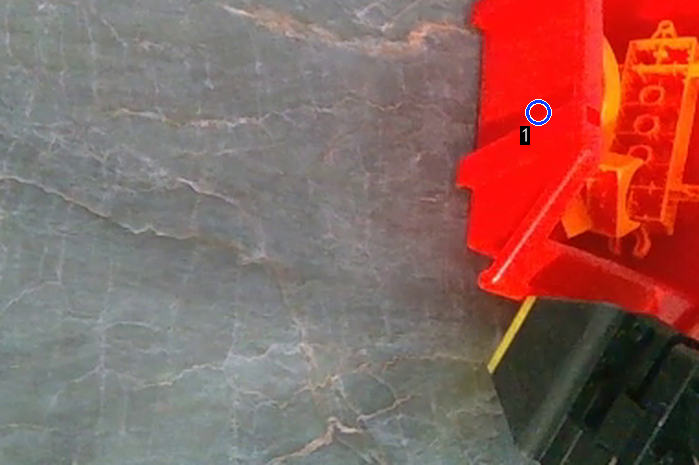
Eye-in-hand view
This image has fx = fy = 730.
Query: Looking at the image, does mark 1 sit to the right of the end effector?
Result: Yes.
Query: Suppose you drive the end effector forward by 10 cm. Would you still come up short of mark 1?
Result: Yes.
